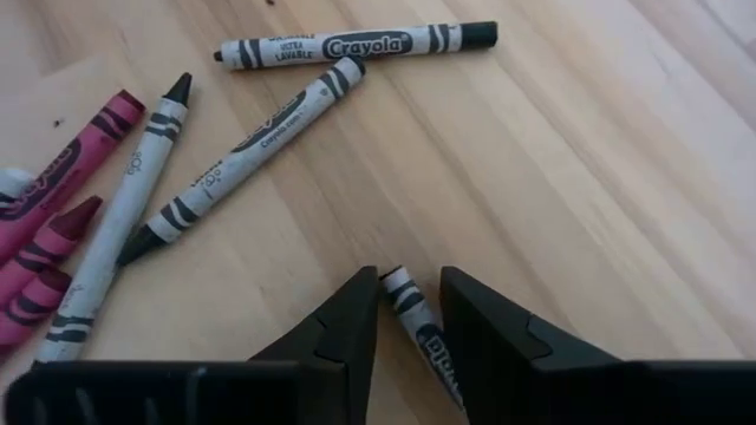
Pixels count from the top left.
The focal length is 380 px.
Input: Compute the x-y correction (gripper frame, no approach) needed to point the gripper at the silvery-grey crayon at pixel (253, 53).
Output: 4.8 centimeters left / 6.1 centimeters up
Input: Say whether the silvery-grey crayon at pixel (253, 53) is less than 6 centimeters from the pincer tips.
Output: nope
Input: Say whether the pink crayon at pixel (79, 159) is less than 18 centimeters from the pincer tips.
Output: yep
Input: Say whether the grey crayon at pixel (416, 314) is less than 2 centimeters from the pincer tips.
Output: yep
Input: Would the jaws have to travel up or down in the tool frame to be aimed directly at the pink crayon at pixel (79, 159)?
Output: up
